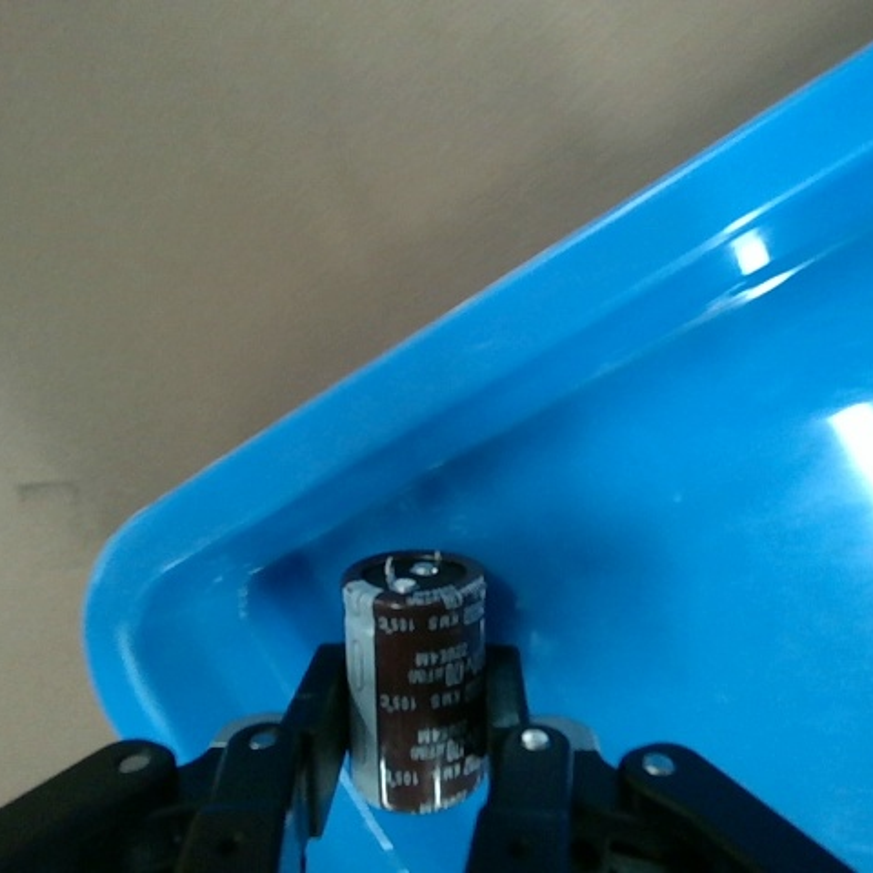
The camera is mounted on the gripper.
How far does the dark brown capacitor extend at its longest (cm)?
close to 5 cm
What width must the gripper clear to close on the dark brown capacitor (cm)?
3 cm or so.
